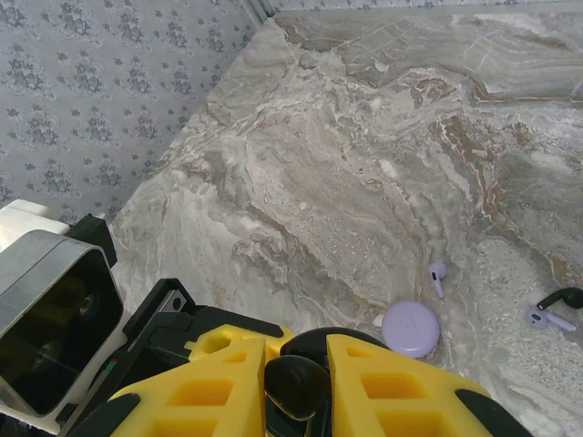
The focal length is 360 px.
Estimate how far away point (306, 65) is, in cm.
59.1
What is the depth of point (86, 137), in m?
0.62
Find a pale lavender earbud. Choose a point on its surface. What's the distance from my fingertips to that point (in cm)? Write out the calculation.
Where the fingertips would meet: pixel (296, 353), depth ≈ 9.4 cm
Pale lavender earbud: pixel (438, 269), depth ≈ 32.9 cm
Ahead = object depth − fingertip depth = 32.9 − 9.4 = 23.5 cm
Right of the fingertips ≈ 13.4 cm
Down from the fingertips ≈ 1.2 cm
Total distance = √(ahead² + right² + down²) = √(23.5² + 13.4² + 1.2²) = 27.1 cm
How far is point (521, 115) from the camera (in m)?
0.37
